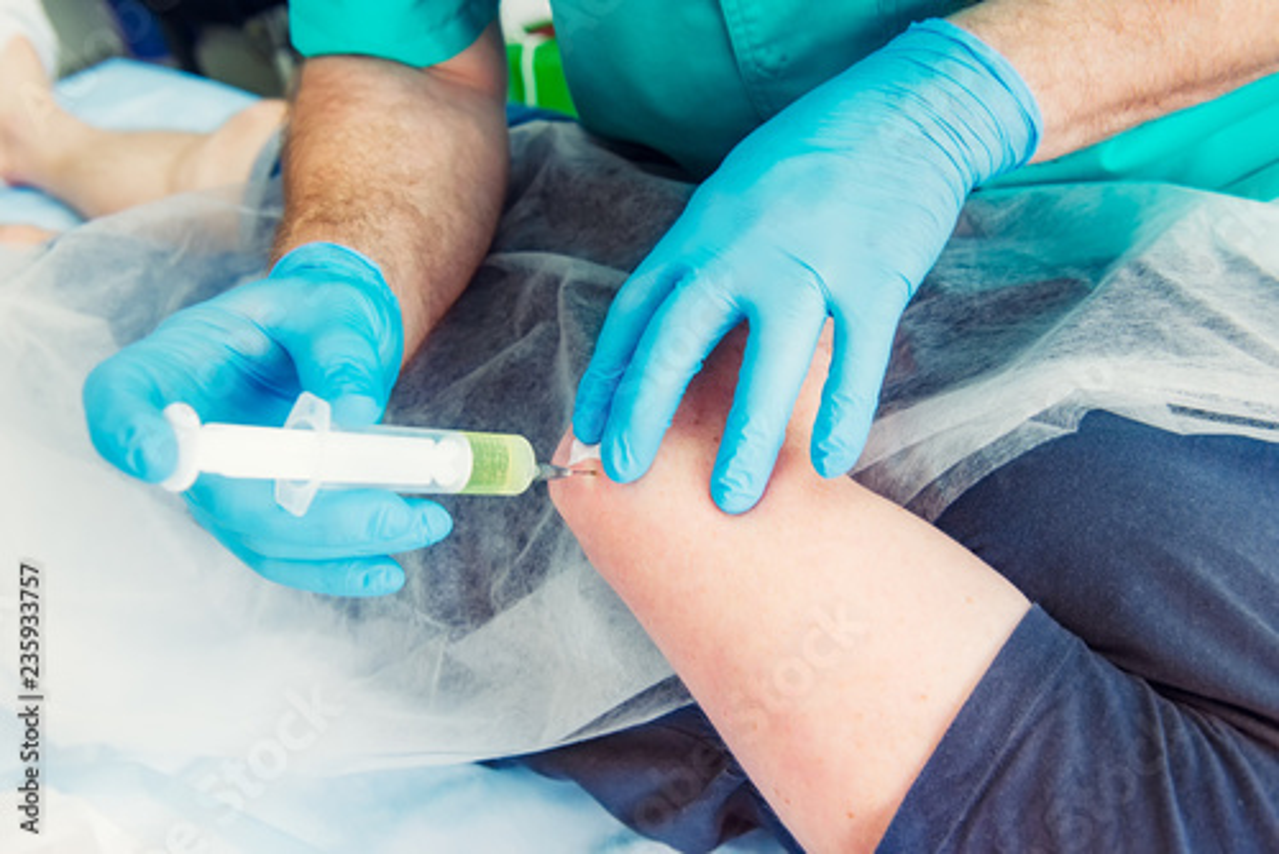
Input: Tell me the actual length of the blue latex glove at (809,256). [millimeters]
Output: 218mm.
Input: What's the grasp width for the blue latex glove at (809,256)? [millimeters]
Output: 90mm.
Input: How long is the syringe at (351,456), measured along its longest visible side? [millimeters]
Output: 138mm.
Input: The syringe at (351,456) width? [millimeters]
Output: 19mm.
